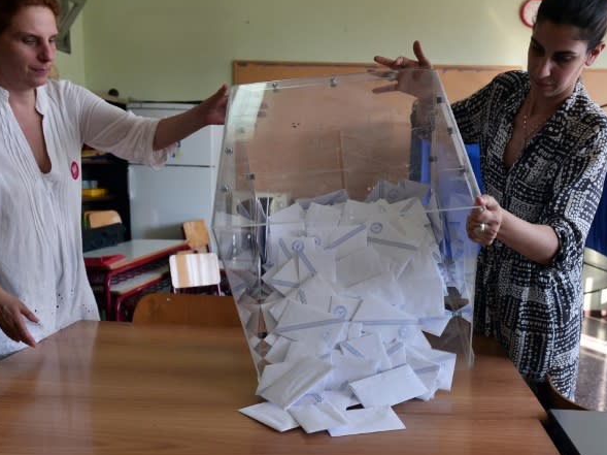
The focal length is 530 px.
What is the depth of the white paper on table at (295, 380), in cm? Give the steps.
Endpoints: (274, 403), (324, 361)
Real size ≈ 10.4 cm
Size in pixels = √((324 − 274)² + (403 − 361)²) = 65 px
Distance from the camera = focal length × real size / size in pixels = 530 × 10.4 / 65 = 84.8 cm
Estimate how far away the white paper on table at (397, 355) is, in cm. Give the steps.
Endpoints: (393, 340), (401, 365)
Real size ≈ 4.4 cm
Size in pixels = √((401 − 393)² + (365 − 340)²) = 26 px
Distance from the camera = focal length × real size / size in pixels = 530 × 4.4 / 26 = 89.7 cm
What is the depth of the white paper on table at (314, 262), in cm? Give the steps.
Endpoints: (298, 253), (336, 273)
Real size ≈ 7.5 cm
Size in pixels = √((336 − 298)² + (273 − 253)²) = 43 px
Distance from the camera = focal length × real size / size in pixels = 530 × 7.5 / 43 = 92.4 cm
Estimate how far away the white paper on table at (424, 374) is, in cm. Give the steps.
Endpoints: (411, 348), (429, 400)
Real size ≈ 9.0 cm
Size in pixels = √((429 − 411)² + (400 − 348)²) = 55 px
Distance from the camera = focal length × real size / size in pixels = 530 × 9.0 / 55 = 86.7 cm
